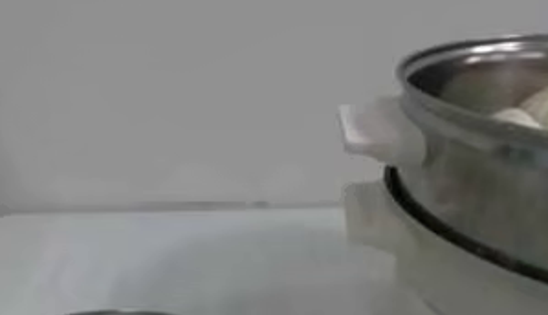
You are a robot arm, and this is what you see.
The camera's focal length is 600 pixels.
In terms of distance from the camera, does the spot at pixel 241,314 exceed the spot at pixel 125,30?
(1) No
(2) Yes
(1)
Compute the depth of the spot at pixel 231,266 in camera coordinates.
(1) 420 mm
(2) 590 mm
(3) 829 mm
(2)
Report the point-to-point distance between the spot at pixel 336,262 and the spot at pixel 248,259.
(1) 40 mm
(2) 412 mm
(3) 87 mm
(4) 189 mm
(3)
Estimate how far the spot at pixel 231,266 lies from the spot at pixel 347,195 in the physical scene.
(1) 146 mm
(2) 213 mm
(2)
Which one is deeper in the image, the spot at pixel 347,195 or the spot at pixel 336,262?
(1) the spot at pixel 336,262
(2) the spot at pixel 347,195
(1)
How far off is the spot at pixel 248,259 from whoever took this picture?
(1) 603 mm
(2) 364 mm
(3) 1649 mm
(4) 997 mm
(1)
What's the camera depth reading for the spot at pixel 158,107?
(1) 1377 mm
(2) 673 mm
(2)
